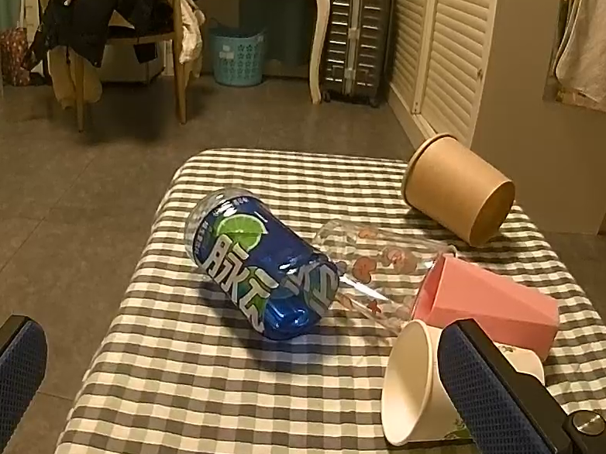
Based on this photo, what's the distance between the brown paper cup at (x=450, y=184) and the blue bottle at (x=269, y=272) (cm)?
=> 22.2
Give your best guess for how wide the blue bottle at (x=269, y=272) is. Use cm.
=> 6.0
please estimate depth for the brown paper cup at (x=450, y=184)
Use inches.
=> 16.3
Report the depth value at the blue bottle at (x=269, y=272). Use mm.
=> 292
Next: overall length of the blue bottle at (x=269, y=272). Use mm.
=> 120
